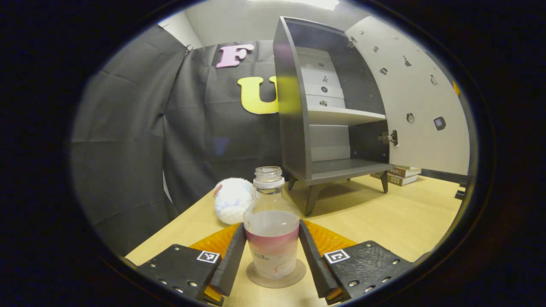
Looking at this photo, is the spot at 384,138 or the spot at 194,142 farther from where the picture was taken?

the spot at 194,142

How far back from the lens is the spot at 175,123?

70.2 cm

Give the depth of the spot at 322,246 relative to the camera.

8.1 cm

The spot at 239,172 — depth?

80.2 cm

